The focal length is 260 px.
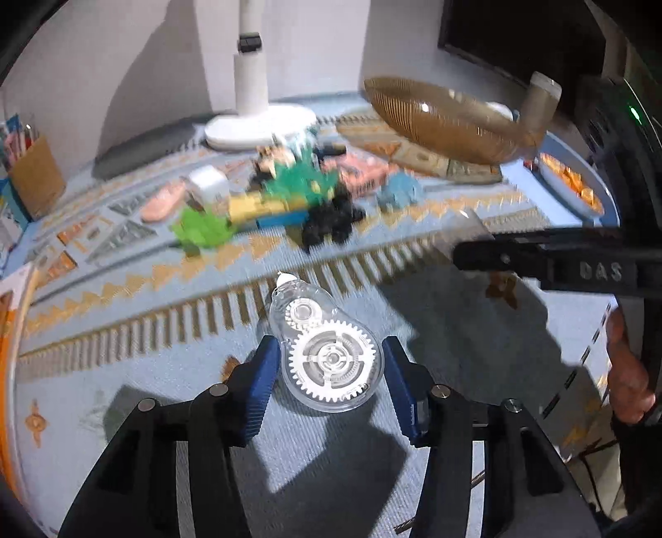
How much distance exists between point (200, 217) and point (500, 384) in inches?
9.33

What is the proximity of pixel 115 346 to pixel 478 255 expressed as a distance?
0.771 ft

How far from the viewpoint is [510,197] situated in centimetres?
25.6

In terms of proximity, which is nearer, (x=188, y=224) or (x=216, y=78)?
(x=188, y=224)

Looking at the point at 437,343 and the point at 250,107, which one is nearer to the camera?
the point at 437,343

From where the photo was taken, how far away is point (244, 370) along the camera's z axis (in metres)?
0.088

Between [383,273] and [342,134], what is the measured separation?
235 mm

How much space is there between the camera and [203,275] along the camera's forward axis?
16.0 centimetres

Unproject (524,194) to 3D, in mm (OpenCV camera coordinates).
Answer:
(279, -116, 269)

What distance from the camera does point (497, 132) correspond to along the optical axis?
0.321 meters

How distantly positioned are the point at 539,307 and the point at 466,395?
113 millimetres

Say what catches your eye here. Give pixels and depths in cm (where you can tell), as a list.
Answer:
- patterned mat (455,352): 13.7 cm
- clear tape dispenser (331,364)

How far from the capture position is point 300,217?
180 millimetres

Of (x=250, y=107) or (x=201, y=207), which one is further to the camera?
(x=250, y=107)

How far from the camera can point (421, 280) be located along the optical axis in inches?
6.59

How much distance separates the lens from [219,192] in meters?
0.194

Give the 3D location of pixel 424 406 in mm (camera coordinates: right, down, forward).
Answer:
(30, 40, 67)

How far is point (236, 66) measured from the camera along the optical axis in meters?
0.239
